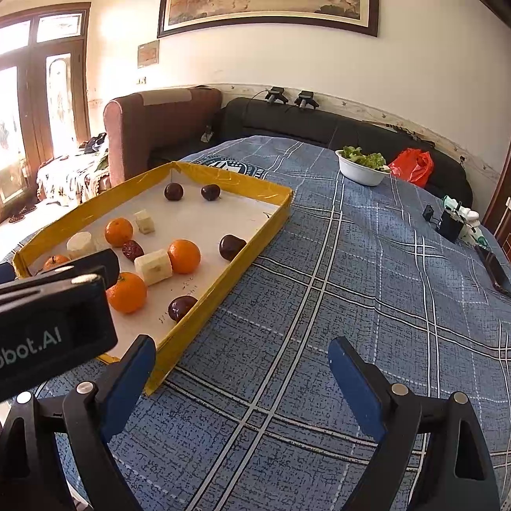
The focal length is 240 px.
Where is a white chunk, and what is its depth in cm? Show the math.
Pixel: (154, 267)
Edges: (148, 253), (159, 281)
Span in the image = sqrt((159 - 148)^2 + (281 - 253)^2) = 30 px
Real span: about 2.8 cm
Distance from the camera = focal length * real span / span in the image = 240 * 2.8 / 30 = 22.4 cm
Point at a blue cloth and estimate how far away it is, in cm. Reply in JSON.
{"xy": [250, 425], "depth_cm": 14.1}
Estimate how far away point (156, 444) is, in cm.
12.2
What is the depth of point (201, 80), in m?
1.574
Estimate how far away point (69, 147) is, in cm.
220.3
